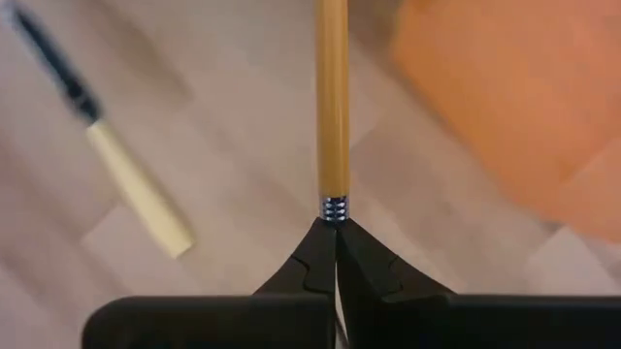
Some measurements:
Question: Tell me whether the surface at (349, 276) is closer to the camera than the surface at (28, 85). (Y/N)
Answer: Y

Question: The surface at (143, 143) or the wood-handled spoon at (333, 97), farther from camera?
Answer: the surface at (143, 143)

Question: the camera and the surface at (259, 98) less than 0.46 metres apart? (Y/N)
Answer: Y

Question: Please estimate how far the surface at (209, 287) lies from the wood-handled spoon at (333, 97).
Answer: 0.193 metres

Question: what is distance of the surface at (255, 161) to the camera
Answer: 0.229 metres

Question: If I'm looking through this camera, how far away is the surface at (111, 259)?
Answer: 0.228 metres

